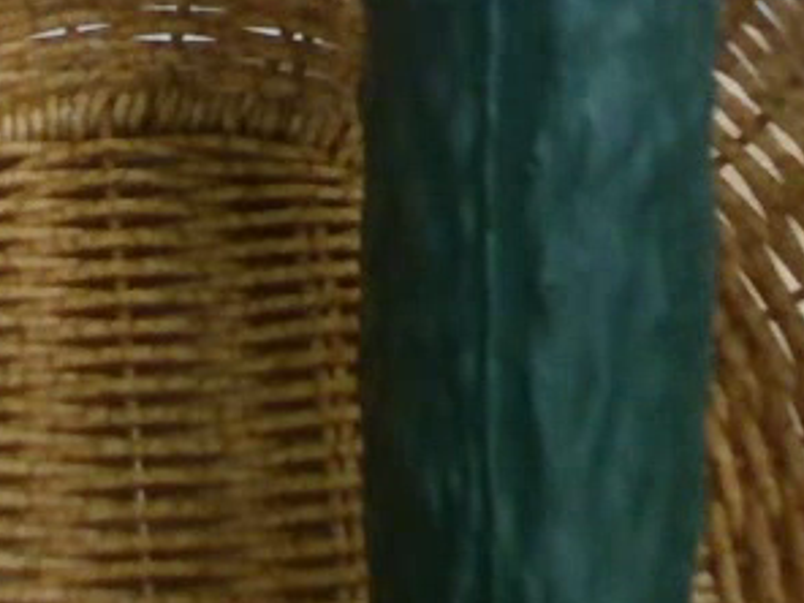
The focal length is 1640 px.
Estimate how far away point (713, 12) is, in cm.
17.9
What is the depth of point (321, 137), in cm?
27.3
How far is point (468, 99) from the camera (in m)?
0.174
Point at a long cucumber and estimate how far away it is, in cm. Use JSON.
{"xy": [536, 346], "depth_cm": 17.1}
